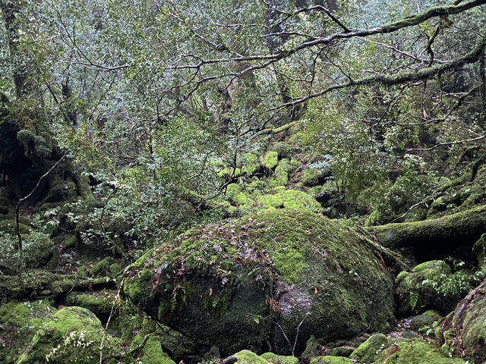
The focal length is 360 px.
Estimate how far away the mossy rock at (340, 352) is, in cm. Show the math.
Edge pixels: (329, 350), (352, 353)
Physical size ≈ 29.2 cm
Size in pixels = √((352 − 329)² + (353 − 350)²) = 23 px
Depth = focal length × physical size ÷ size in pixels = 360 × 29.2 ÷ 23 = 457.0 cm
